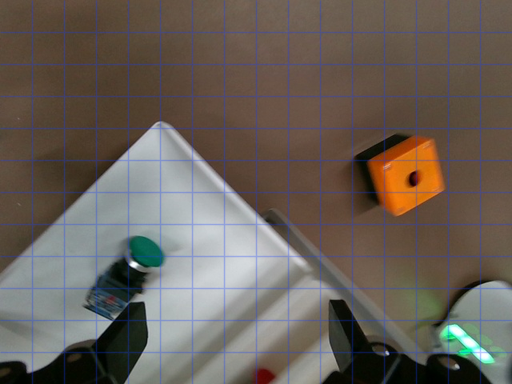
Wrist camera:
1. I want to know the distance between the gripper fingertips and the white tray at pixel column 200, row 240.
About 17.6 centimetres.
